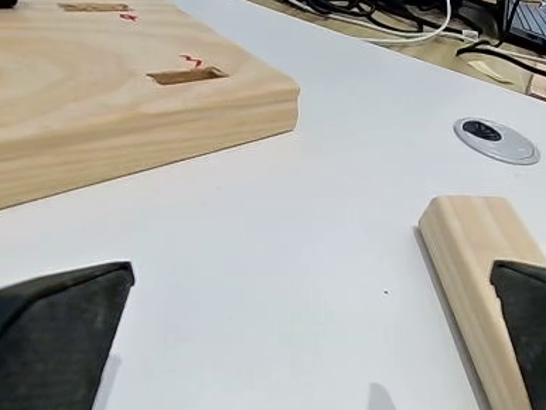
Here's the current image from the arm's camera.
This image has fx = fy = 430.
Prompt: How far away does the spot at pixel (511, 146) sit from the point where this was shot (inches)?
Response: About 11.0 inches

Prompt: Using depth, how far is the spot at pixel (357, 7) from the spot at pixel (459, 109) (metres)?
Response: About 0.241 metres

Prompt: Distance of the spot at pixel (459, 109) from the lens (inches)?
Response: About 12.3 inches

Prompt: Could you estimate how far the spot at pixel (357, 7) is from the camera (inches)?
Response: About 19.6 inches

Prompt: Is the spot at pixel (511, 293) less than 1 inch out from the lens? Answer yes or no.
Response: No

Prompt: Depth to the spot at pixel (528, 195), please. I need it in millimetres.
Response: About 234 millimetres

